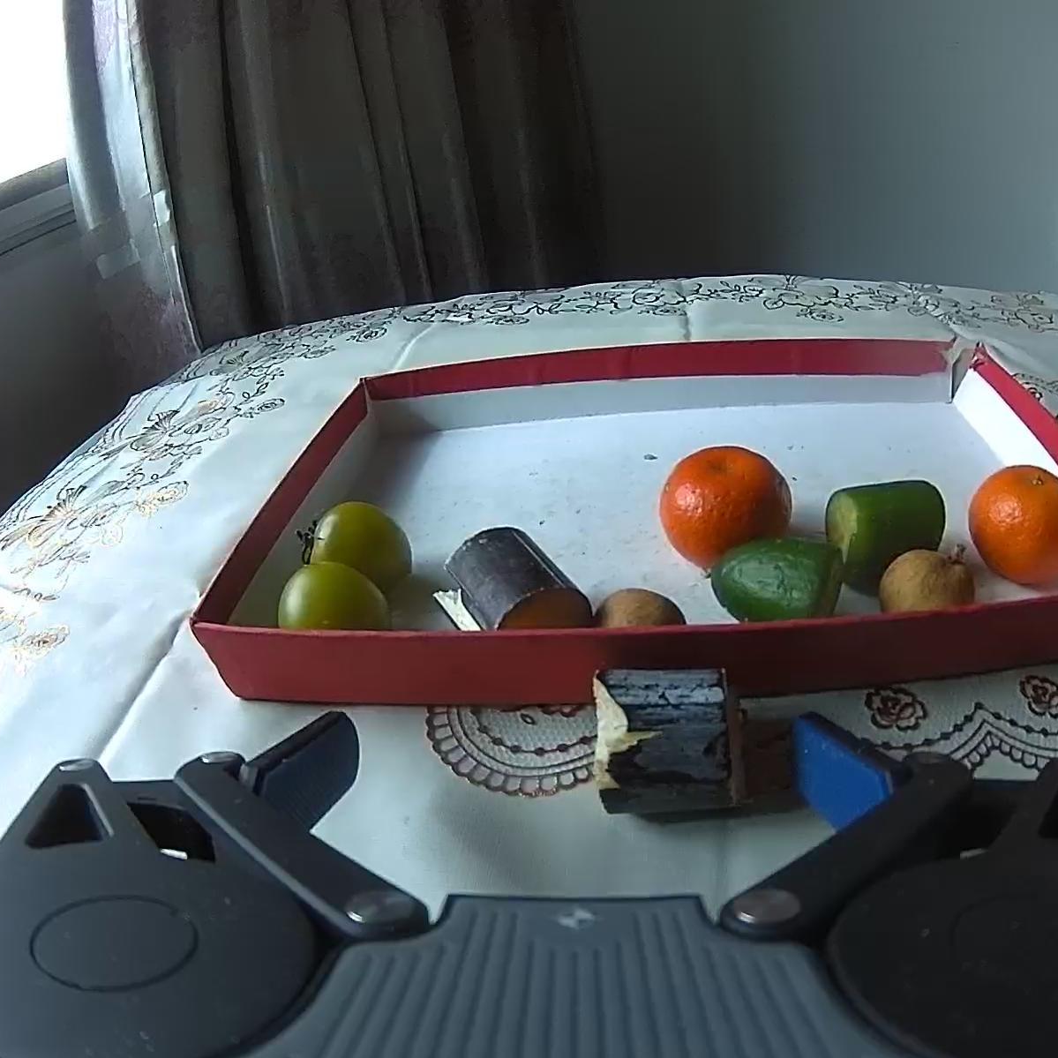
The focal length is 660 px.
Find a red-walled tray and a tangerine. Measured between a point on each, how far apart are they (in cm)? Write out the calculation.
Red-walled tray: pixel (560, 447), depth: about 30.0 cm
Tangerine: pixel (723, 499), depth: about 20.5 cm
Offset across the image: about 6.3 cm
Depth offset = 30.0 - 20.5 = 9.5 cm
Total distance = sqrt(offset across the image^2 + depth offset^2) = sqrt(6.3^2 + 9.5^2) = 11.4 cm
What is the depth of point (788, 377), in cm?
31.0
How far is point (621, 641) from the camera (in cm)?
16.0
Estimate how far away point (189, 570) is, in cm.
26.2
